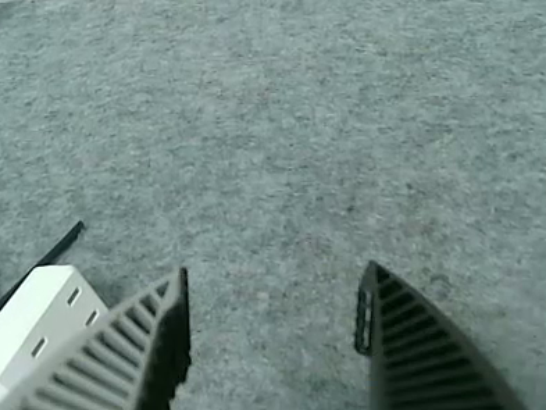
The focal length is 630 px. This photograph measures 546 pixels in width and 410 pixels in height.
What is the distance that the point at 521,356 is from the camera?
8.87 inches

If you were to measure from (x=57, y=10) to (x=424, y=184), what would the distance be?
0.945 ft

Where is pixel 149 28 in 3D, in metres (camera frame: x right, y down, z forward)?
(-0.080, -0.114, 0.399)

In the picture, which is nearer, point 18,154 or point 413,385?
point 413,385

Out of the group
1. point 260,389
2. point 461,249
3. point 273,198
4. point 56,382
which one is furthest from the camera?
point 273,198

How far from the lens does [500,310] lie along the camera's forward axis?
0.239 meters

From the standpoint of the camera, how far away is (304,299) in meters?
0.247

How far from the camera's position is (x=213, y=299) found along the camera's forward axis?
251 millimetres

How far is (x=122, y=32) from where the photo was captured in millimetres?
398

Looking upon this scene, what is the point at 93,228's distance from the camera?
282 mm

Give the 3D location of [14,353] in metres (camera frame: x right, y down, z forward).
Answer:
(-0.083, 0.048, 0.201)

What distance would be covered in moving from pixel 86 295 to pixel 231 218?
0.076m

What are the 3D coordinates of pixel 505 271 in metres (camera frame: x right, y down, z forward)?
(0.091, 0.026, 0.250)

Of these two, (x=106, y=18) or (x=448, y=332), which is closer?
(x=448, y=332)

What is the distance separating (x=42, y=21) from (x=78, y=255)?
0.218 metres

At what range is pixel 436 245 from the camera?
0.262 metres

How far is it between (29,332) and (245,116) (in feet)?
0.544

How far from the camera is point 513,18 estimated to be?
14.64 inches

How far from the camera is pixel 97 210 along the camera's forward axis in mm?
290

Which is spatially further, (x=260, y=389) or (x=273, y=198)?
(x=273, y=198)

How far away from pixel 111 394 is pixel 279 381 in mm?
140

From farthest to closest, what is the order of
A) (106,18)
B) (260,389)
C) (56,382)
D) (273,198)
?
(106,18), (273,198), (260,389), (56,382)

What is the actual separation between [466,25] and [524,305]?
0.195 metres
